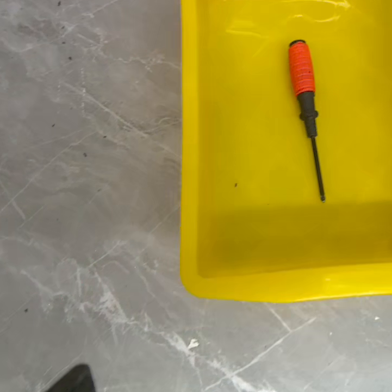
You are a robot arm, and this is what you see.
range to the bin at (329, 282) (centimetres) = 19.9
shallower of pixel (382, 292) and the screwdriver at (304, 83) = pixel (382, 292)
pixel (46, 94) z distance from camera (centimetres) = 33.8
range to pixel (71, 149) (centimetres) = 32.5
